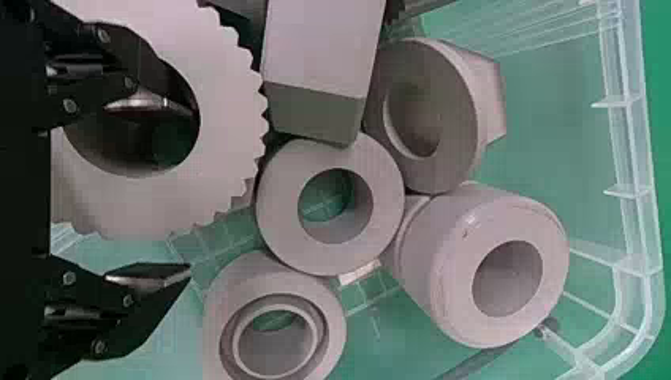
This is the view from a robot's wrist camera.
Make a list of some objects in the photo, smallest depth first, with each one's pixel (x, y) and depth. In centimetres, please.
- gray hollow cylinder: [318, 56]; 15.0 cm
- clear plastic bin: [576, 143]; 18.3 cm
- gray hollow cylinder: [435, 105]; 20.0 cm
- gray hollow cylinder: [253, 285]; 21.5 cm
- gray hollow cylinder: [352, 241]; 22.5 cm
- gray hollow cylinder: [488, 265]; 24.1 cm

